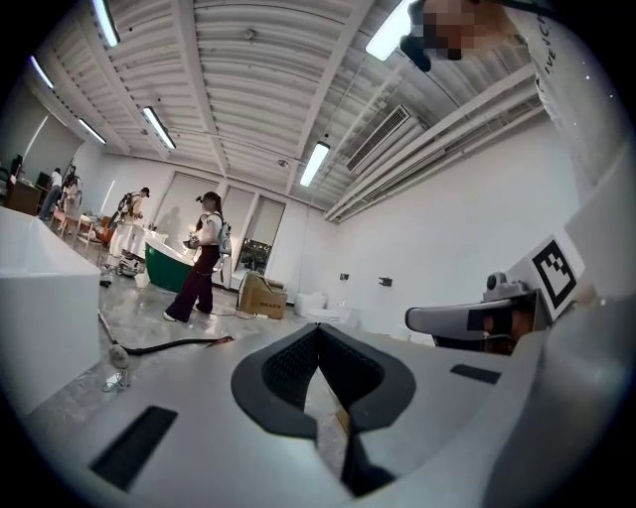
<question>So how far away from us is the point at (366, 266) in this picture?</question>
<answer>about 8.1 ft</answer>
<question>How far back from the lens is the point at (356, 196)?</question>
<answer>about 9.4 ft</answer>
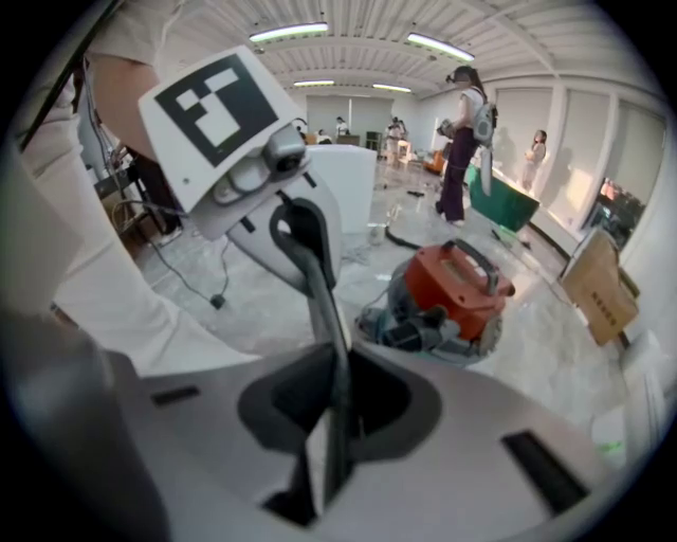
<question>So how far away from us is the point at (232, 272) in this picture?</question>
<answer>about 2.8 ft</answer>
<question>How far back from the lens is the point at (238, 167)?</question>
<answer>about 0.3 ft</answer>
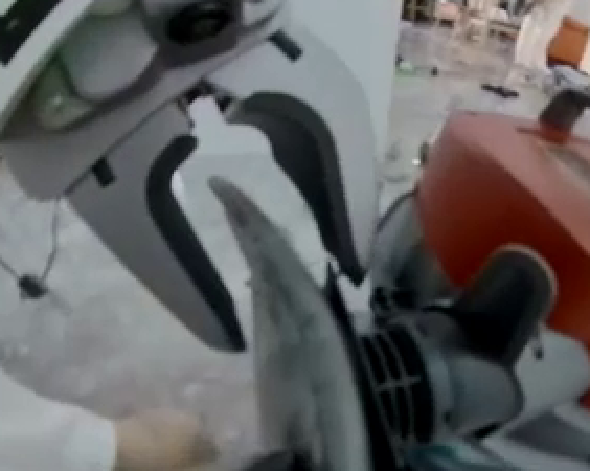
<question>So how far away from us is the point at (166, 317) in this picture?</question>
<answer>about 2.0 ft</answer>
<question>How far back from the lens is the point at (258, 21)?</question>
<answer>about 0.3 ft</answer>
